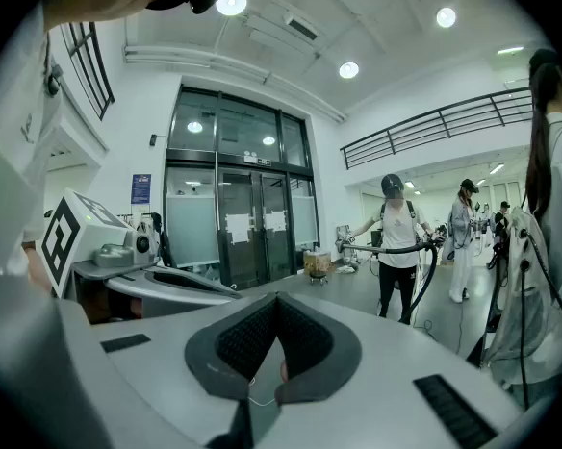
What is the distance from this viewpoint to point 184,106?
2235 millimetres

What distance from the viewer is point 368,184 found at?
15.980 feet

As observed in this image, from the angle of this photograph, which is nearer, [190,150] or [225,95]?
[190,150]

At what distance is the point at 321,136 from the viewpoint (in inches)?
151.92

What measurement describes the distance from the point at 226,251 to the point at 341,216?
10.349 ft

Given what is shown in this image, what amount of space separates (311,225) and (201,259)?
8.830ft

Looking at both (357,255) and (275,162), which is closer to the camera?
(275,162)

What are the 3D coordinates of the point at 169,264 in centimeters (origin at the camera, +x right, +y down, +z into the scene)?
(-153.9, 57.4, 169.6)

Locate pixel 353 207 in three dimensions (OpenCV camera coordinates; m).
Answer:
(2.342, -0.548, 4.419)

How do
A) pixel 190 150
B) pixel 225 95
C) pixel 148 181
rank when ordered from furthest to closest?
pixel 225 95
pixel 190 150
pixel 148 181

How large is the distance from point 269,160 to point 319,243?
2.458 m

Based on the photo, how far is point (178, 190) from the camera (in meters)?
2.210

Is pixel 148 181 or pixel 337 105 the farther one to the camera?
pixel 337 105

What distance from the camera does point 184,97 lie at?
7.260 feet

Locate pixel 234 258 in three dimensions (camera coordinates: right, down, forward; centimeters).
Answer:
(-88.8, 64.8, 267.7)

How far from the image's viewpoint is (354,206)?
4.460 meters

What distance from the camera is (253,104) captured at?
309.9cm

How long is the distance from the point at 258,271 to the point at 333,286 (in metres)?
1.511

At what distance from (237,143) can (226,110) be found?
0.970 metres

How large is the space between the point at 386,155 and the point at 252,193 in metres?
3.647

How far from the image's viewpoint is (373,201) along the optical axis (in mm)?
5724

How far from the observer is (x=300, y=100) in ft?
11.183

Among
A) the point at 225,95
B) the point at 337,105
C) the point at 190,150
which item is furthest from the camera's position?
the point at 337,105
